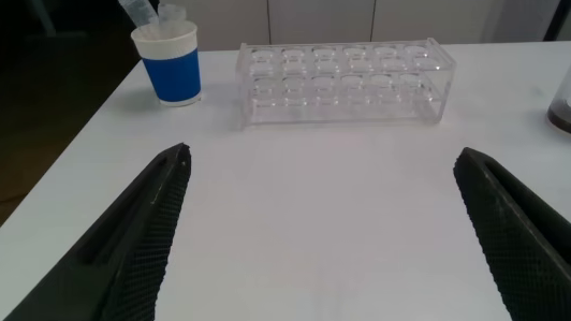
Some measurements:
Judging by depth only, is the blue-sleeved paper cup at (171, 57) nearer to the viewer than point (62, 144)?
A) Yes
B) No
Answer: A
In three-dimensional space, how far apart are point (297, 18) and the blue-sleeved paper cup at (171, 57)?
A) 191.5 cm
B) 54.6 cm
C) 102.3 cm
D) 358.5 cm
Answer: C
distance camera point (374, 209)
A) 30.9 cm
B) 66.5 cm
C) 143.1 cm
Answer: A
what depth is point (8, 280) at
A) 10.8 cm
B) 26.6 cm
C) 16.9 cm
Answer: B
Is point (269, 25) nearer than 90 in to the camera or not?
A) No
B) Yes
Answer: B
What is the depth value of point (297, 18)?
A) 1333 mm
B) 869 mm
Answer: A
